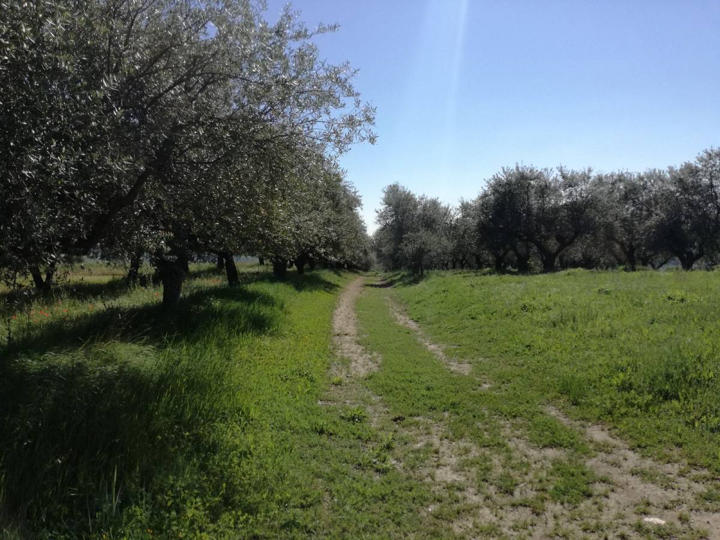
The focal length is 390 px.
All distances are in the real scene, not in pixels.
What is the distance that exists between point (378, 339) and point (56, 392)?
29.3 feet

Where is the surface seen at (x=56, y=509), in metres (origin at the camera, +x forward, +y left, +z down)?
(3.75, 2.89, 2.29)

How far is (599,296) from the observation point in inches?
521

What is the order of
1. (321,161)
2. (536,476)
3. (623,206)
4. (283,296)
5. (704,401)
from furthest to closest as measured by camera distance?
(623,206) > (283,296) > (321,161) > (704,401) > (536,476)

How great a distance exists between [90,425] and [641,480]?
6532 millimetres

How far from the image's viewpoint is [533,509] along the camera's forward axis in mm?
4281

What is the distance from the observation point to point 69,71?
470cm

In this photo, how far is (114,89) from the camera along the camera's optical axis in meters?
4.89

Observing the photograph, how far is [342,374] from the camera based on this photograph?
9.24 m

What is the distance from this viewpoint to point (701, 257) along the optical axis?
3556 centimetres

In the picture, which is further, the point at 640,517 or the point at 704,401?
the point at 704,401

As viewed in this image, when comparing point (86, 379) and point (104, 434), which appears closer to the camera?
point (104, 434)

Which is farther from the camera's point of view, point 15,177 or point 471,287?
point 471,287

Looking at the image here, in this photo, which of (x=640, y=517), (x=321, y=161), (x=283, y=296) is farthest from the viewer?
(x=283, y=296)

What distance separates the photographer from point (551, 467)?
16.6 ft

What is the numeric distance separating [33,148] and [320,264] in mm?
38651

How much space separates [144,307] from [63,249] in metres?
7.07

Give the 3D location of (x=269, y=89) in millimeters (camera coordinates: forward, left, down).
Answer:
(6688, 1547, -3068)

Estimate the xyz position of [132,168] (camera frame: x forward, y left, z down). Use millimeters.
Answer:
(5453, 3159, -1411)

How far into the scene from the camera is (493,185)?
35156 mm

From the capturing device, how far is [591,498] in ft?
14.4

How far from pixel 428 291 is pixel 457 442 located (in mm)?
17819

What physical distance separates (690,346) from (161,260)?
42.7 feet
